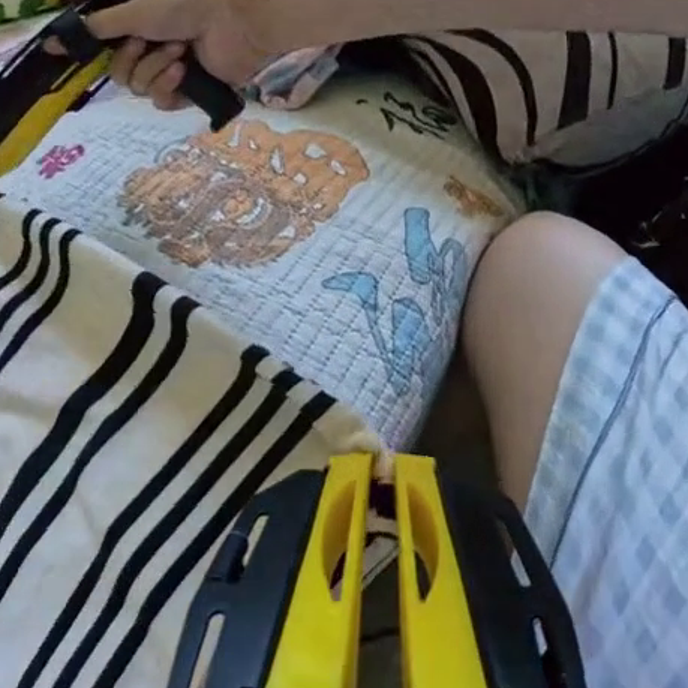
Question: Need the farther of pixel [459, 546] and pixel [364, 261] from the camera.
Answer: Pixel [364, 261].

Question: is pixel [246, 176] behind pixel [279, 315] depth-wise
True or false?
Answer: True.

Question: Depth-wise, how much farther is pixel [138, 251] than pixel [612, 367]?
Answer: Approx. 8.6 centimeters.

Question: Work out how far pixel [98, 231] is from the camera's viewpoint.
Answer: Approx. 30.5 centimeters.

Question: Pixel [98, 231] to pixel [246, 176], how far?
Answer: Approx. 13.0 centimeters.

